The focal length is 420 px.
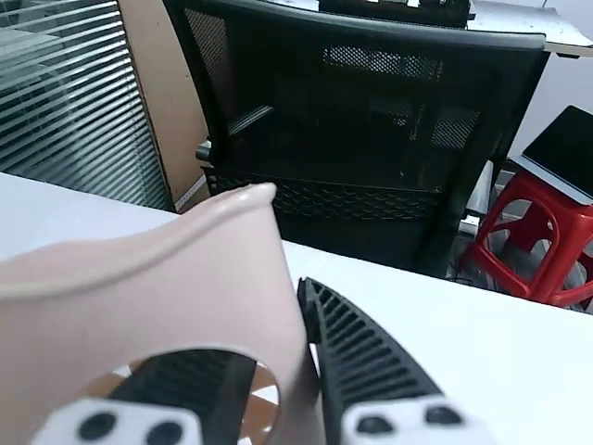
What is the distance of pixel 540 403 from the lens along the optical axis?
301 mm

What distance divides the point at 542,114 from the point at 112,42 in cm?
132.2

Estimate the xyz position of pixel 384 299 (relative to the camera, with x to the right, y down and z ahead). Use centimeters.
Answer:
(8.2, 7.4, 37.3)

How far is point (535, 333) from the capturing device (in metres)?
0.349

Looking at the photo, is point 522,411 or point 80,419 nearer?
point 80,419

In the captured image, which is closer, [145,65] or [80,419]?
[80,419]

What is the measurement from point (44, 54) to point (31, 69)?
3.6 centimetres

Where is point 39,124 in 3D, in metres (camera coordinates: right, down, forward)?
(-0.468, -0.170, 0.785)

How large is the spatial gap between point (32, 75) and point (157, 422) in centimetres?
84.9

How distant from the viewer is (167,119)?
3.536 feet

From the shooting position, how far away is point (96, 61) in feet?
2.821

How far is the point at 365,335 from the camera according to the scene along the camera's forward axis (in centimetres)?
10.2

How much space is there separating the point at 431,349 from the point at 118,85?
86.6 cm

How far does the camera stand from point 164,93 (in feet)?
3.410

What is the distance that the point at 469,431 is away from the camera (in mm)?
76

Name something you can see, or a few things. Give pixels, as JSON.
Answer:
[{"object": "black chair", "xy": [371, 121]}, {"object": "red stool", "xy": [547, 233]}]

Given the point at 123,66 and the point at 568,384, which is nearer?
the point at 568,384

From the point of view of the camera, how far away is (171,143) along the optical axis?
44.30 inches
